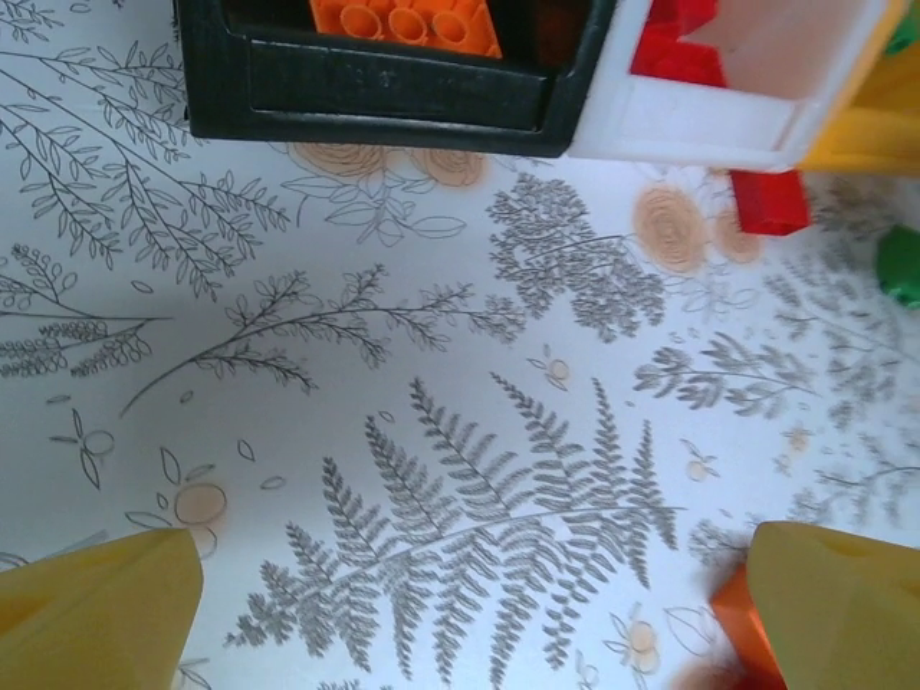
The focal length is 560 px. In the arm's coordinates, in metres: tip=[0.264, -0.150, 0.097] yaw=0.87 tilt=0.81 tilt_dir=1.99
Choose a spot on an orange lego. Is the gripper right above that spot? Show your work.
Orange lego: at (449, 25)
Going straight down, the gripper lands at: (357, 528)
Error right in the image ≈ 0.018 m
Error up in the image ≈ 0.166 m
Image right, in the arm's axes = (cos(yaw), sin(yaw)) = (cos(0.87), sin(0.87)) = (0.645, 0.764)
Image up, in the arm's axes = (-sin(yaw), cos(yaw)) = (-0.764, 0.645)
Move = error right × image right + error up × image up = 0.018 × (0.645, 0.764) + 0.166 × (-0.764, 0.645) = (-0.115, 0.121) m
Goal = tip + move = (0.264, -0.150) + (-0.115, 0.121) = (0.149, -0.029) m
Distance to move = √((-0.115)² + 0.121²) = 0.167 m
Lined up (within 0.02 m)? 0.167 ≥ 0.02, so no
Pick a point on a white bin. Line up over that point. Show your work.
White bin: at (791, 51)
Going straight down, the gripper lands at: (357, 528)
Error right in the image ≈ 0.160 m
Error up in the image ≈ 0.184 m
Image right, in the arm's axes = (cos(yaw), sin(yaw)) = (cos(0.87), sin(0.87)) = (0.645, 0.764)
Image up, in the arm's axes = (-sin(yaw), cos(yaw)) = (-0.764, 0.645)
Move = error right × image right + error up × image up = 0.160 × (0.645, 0.764) + 0.184 × (-0.764, 0.645) = (-0.037, 0.241) m
Goal = tip + move = (0.264, -0.150) + (-0.037, 0.241) = (0.227, 0.091) m
Distance to move = √((-0.037)² + 0.241²) = 0.244 m
Lined up already (within 0.02 m)? 0.244 ≥ 0.02, so no
